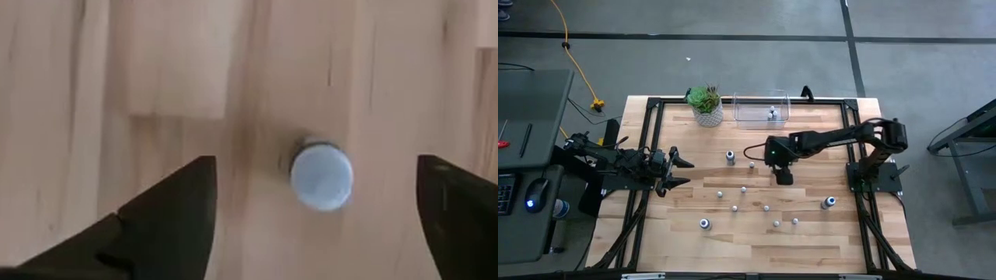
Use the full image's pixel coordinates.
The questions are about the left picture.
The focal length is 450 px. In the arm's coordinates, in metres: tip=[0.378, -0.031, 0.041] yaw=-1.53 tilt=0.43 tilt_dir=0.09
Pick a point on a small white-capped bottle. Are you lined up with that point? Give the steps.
Small white-capped bottle: at (322, 175)
Spot straight below the gripper: (314, 167)
Offset right in the image ≈ 0.002 m
Offset up in the image ≈ -0.002 m
Image right, in the arm's axes = (cos(yaw), sin(yaw)) = (cos(-1.53), sin(-1.53)) = (0.041, -0.999)
Image up, in the arm's axes = (-sin(yaw), cos(yaw)) = (0.999, 0.041)
Move = offset right * image right + offset up * image up = 0.002 * (0.041, -0.999) + (-0.002) * (0.999, 0.041) = (-0.002, -0.002) m
New position = tip + move = (0.378, -0.031) + (-0.002, -0.002) = (0.376, -0.033) m
Distance to move = sqrt((-0.002)^2 + (-0.002)^2) = 0.003 m
Lined up (within 0.02 m)? 0.003 < 0.02, so yes
